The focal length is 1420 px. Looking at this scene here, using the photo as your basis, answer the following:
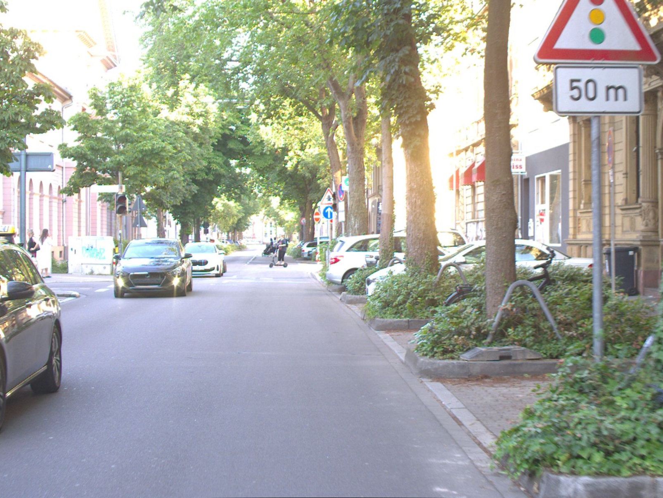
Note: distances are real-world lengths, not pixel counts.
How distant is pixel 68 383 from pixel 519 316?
499cm

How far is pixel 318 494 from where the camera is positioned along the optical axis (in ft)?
27.7

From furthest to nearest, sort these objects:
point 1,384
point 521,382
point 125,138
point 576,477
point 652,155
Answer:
point 125,138
point 652,155
point 521,382
point 1,384
point 576,477

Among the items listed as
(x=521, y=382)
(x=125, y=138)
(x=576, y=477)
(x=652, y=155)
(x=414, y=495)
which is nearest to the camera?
(x=576, y=477)

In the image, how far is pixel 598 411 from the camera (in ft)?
28.6

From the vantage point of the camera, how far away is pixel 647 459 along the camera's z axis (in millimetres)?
7848

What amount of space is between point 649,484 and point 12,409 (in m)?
5.25

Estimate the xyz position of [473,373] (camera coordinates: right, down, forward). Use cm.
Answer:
(148, 128, 1477)

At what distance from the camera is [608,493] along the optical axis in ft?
24.8

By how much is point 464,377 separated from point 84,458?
5.91 metres

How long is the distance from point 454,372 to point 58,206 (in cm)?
6081

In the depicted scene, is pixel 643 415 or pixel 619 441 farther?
pixel 643 415

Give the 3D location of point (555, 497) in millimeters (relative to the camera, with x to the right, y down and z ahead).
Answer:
(1235, 1361, 7856)

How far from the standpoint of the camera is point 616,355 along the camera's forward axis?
1536 centimetres

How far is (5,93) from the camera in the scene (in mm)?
28866

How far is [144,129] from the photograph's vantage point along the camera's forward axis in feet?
187

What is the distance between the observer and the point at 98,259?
56.2 metres

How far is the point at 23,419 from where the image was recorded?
1173 cm

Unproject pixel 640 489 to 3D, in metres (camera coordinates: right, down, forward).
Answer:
(1.63, 1.26, 7.51)

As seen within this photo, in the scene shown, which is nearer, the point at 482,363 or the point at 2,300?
the point at 2,300

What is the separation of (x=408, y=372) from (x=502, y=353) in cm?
146

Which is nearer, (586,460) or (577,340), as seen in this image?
(586,460)

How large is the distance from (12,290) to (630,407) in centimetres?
541
